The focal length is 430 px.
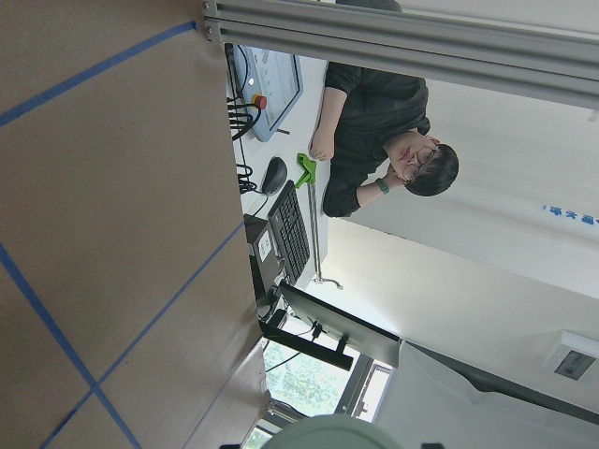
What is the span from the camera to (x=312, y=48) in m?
0.549

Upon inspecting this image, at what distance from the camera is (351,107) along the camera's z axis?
142.5cm

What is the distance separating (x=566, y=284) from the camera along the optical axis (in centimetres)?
218.6

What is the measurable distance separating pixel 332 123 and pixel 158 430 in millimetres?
956

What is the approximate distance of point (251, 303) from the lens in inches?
40.91

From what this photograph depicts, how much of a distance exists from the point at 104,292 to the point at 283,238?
77.3 centimetres

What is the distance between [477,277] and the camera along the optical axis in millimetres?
2376

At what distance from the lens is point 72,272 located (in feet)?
1.720

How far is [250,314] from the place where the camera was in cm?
105.3

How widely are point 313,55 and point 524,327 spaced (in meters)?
2.446

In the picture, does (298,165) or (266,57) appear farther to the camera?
(298,165)

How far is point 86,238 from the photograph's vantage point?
0.527 metres

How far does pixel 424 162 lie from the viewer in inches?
57.75

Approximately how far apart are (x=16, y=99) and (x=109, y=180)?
14.8cm

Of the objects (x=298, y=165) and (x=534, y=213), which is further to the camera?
(x=534, y=213)

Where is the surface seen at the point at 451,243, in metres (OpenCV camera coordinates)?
(0.830, 0.095, 2.373)

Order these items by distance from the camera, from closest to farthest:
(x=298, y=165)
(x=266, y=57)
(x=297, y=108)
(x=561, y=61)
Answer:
1. (x=561, y=61)
2. (x=266, y=57)
3. (x=297, y=108)
4. (x=298, y=165)

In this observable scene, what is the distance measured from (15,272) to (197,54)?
36.2 cm

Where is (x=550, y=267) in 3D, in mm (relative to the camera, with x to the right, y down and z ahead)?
(1300, 211, 2243)

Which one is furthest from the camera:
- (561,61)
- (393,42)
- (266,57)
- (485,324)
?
(485,324)

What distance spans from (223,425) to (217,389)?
0.518 ft

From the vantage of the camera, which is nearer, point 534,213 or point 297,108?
point 297,108

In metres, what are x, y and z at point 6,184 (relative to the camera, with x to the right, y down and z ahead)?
(-0.283, -0.040, 0.418)
